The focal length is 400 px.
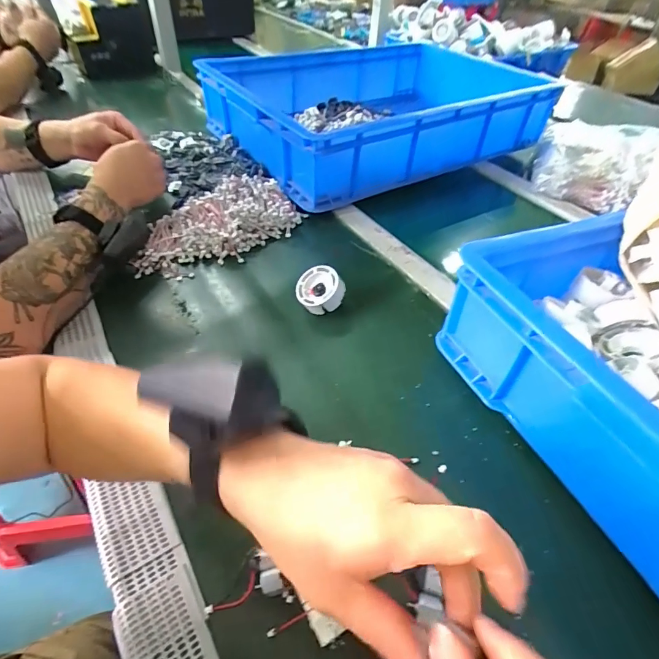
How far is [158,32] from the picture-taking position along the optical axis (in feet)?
3.80

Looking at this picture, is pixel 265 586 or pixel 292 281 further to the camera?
pixel 292 281

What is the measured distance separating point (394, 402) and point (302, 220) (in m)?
0.33

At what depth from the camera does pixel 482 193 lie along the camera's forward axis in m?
0.76

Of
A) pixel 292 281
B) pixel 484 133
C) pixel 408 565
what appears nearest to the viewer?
pixel 408 565

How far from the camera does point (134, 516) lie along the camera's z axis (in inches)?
13.14

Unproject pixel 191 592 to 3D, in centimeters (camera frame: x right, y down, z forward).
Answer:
(-10.3, 19.7, 30.3)

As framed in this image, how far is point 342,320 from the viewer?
1.584 feet

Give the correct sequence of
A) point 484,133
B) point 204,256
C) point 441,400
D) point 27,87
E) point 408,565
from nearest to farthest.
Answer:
point 408,565
point 441,400
point 204,256
point 484,133
point 27,87

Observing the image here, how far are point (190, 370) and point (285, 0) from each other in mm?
2194

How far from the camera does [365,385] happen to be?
0.42 metres

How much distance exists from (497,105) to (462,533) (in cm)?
75.9

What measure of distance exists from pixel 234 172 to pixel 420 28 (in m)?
0.87

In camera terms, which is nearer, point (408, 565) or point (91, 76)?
point (408, 565)

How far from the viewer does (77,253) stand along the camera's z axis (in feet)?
1.52

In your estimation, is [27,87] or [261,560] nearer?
[261,560]

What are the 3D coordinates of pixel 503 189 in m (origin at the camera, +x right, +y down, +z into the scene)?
(0.325, -0.262, 0.753)

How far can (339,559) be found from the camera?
0.15m

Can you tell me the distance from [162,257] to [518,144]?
2.336 feet

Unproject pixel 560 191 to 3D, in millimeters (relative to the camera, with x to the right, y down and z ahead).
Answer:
(394, -235, 688)

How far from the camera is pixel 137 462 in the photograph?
0.823 feet

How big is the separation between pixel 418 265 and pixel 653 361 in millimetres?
284

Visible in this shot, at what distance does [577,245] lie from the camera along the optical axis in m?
0.40
